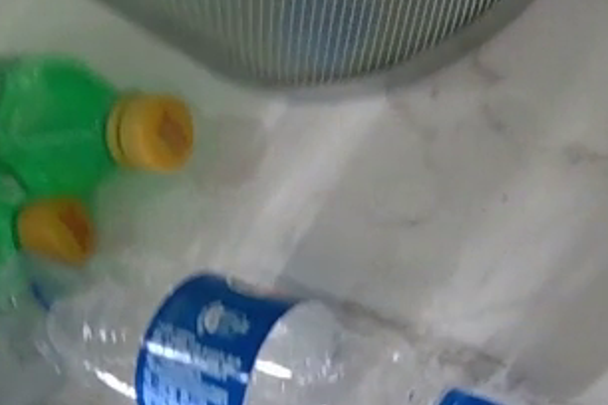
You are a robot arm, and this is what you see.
To head to the yellow cap at (150, 126), should the blue label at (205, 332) move down or up in the image? Answer: Up.
Compared with 7 cm, is the yellow cap at (150, 126) narrower? Answer: Yes.
